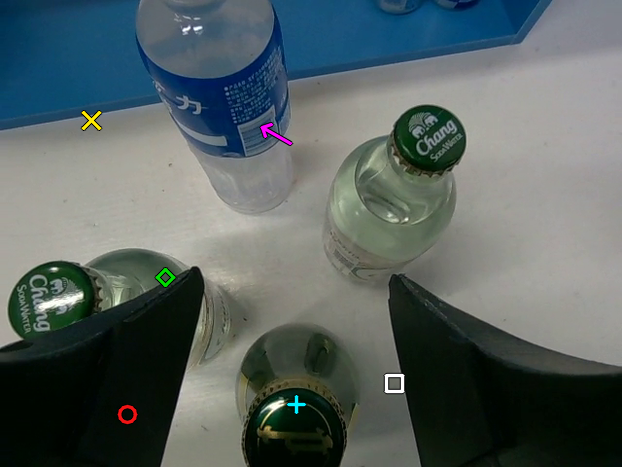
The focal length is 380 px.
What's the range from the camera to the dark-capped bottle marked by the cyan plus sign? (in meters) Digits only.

0.096

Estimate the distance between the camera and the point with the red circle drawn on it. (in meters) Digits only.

0.091

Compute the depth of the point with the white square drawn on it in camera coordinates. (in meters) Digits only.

0.273

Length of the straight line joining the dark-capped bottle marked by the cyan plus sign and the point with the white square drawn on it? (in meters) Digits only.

0.199

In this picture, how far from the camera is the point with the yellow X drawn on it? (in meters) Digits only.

0.323

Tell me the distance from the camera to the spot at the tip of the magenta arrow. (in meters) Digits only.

0.190

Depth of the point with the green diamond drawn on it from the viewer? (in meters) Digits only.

0.168

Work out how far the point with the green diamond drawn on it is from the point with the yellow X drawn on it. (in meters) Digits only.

0.231

